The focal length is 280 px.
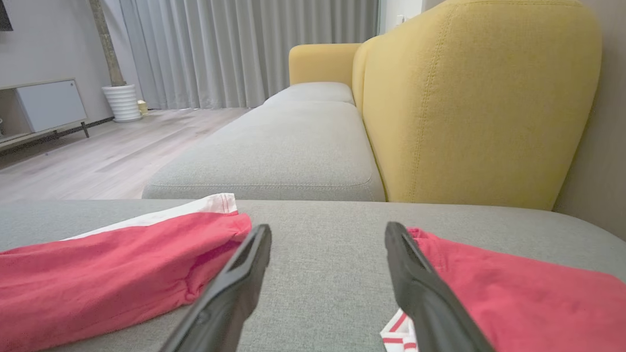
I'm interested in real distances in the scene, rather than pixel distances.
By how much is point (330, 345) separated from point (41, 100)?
291.8 cm

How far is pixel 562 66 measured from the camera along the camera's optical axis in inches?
16.76

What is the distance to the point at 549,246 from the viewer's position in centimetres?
30.6

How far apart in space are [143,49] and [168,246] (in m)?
4.238

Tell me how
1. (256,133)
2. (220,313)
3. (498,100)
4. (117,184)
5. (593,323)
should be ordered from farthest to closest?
(117,184) → (256,133) → (498,100) → (593,323) → (220,313)

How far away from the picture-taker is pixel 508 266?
0.219m

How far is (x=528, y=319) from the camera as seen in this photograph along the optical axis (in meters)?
0.175

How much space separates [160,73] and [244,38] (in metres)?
1.189

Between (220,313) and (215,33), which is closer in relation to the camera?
(220,313)

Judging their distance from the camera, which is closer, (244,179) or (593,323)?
(593,323)

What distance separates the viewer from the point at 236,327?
7.2 cm

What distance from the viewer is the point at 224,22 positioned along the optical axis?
3554 millimetres

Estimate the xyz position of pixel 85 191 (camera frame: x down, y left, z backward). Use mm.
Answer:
(78, 1166, -1465)

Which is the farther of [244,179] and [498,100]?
[244,179]

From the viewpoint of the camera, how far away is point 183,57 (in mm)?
3709

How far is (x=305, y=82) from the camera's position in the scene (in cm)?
284.7

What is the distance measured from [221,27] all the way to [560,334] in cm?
407.3

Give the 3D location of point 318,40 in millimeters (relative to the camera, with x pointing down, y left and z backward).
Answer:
(-1602, -74, -3556)

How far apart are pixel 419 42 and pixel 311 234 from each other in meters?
0.394

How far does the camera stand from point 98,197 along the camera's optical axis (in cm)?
138.9

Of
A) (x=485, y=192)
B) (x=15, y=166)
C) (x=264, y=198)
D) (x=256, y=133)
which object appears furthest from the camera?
(x=15, y=166)

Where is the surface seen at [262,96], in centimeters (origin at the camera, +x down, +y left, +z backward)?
(-101.0, 64.3, -380.3)

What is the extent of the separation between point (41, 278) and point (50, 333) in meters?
0.067
